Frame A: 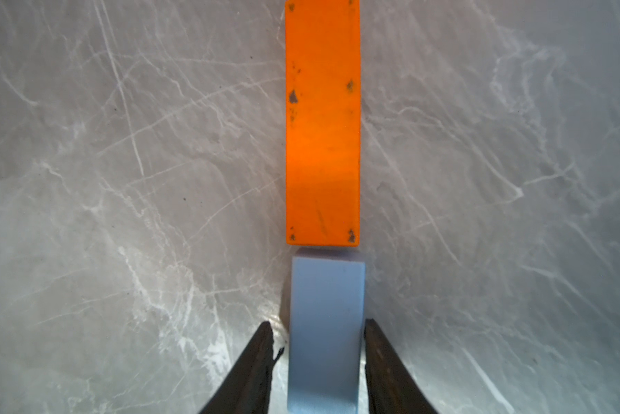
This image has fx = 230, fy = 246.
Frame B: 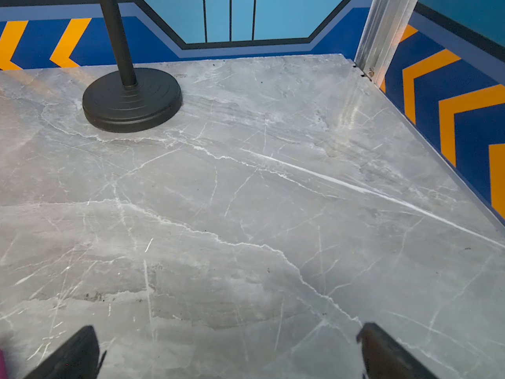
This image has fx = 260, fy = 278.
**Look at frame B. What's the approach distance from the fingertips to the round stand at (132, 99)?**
24.8 centimetres

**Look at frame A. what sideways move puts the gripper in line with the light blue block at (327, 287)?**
right by 0.2 centimetres

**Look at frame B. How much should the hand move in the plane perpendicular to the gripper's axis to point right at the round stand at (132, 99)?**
left by 11.4 centimetres, up by 3.8 centimetres

